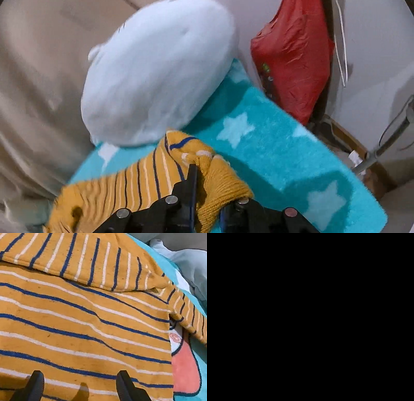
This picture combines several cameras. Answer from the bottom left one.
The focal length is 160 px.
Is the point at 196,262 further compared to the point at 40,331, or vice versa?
the point at 196,262

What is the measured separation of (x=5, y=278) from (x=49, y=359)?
11.3 centimetres

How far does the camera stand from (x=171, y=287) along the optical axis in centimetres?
33.4

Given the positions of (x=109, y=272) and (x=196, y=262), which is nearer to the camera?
(x=109, y=272)

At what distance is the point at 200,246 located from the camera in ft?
1.459

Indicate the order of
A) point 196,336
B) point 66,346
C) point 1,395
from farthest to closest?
point 196,336 → point 66,346 → point 1,395

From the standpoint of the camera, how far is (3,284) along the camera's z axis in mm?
168

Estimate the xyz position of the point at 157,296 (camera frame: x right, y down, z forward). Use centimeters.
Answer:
(10.6, -4.1, 30.5)

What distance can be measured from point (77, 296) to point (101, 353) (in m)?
0.081

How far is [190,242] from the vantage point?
0.444m

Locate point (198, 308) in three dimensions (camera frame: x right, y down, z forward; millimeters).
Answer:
(281, -30, 426)

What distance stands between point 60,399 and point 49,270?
159 millimetres

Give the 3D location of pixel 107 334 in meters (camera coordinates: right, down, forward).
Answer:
(0.006, 0.023, 0.215)

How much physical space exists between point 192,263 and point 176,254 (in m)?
0.067

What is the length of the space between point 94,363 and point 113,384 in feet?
0.113

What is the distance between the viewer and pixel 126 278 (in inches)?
10.44

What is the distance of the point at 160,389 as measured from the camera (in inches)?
8.27

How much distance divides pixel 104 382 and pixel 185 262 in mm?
437

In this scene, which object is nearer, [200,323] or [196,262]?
[200,323]

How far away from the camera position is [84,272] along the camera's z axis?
228 mm

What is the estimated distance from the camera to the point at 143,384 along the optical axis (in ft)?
0.676

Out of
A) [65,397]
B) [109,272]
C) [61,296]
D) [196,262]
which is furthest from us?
[196,262]

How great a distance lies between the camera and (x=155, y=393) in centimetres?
20.2
